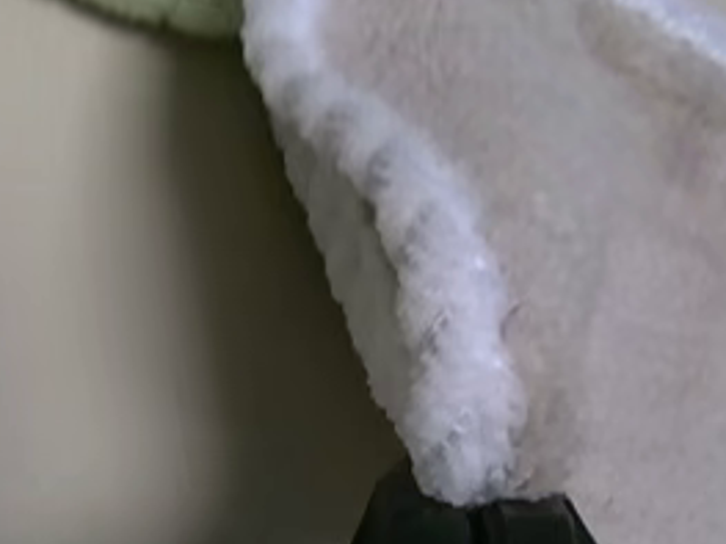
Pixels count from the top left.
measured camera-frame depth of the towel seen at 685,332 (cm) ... 17.6
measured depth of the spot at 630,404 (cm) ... 16.3
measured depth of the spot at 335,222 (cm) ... 12.7
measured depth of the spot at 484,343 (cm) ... 11.5
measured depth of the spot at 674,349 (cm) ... 17.4
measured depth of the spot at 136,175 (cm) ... 15.1
